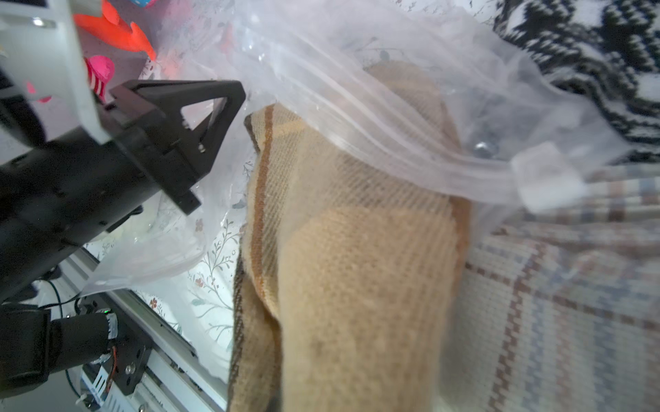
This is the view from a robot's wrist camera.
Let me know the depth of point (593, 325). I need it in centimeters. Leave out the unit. 11.8
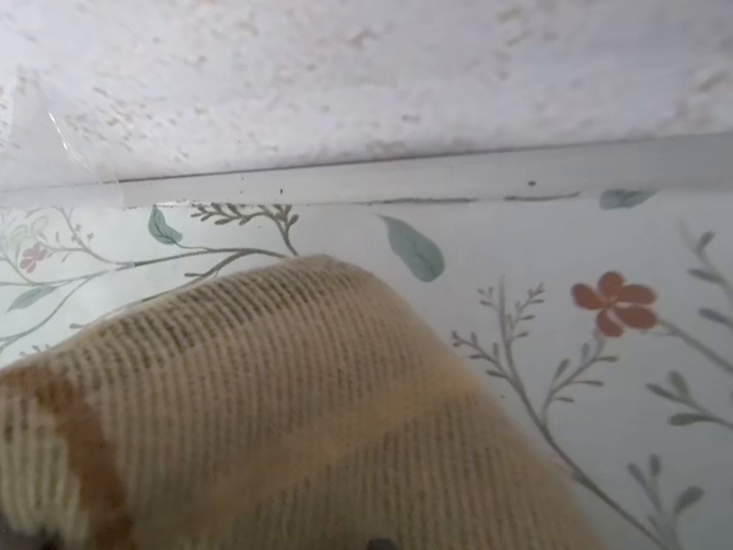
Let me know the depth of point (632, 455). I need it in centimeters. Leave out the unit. 17.4
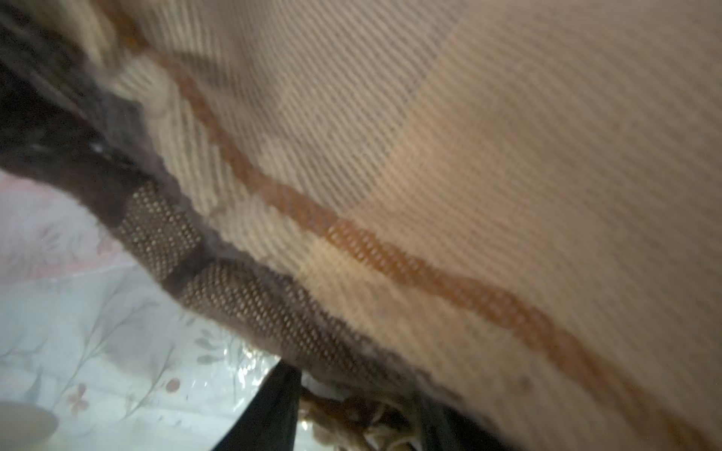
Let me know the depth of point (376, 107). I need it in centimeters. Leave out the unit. 6.4
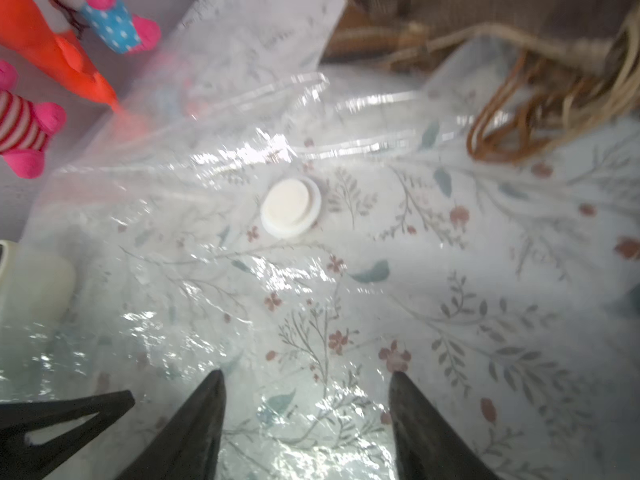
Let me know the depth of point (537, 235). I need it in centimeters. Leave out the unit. 16.2
